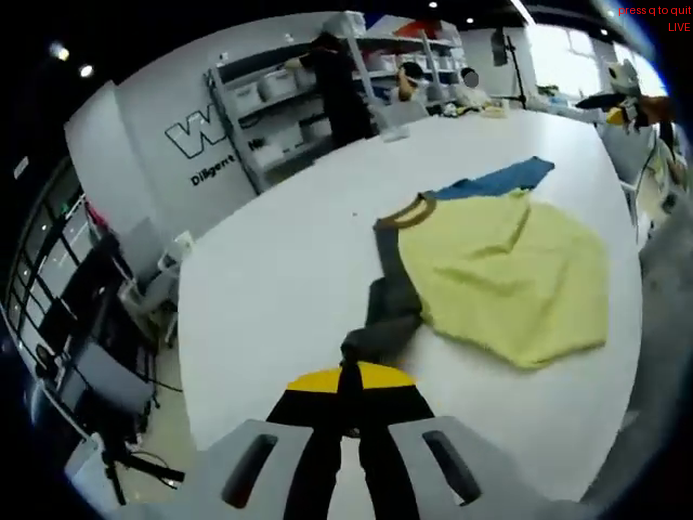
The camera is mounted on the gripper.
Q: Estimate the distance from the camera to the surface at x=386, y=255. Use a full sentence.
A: The distance between the lens and the surface at x=386, y=255 is 358mm.
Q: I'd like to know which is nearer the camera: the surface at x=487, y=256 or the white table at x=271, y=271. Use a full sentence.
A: For the surface at x=487, y=256 versus the white table at x=271, y=271, closer to the camera is the surface at x=487, y=256.
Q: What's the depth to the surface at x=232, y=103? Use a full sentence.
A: The picture puts the surface at x=232, y=103 at a depth of 1437mm.
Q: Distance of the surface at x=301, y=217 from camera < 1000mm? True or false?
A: true
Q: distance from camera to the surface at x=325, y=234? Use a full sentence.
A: The surface at x=325, y=234 appears at a camera distance of 483mm.
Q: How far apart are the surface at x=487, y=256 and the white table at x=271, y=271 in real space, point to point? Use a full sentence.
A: From the surface at x=487, y=256 to the white table at x=271, y=271 it is 389mm.
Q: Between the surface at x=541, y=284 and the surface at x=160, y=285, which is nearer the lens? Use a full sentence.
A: When the surface at x=160, y=285 and the surface at x=541, y=284 are compared by distance to the camera, the closer is the surface at x=541, y=284.
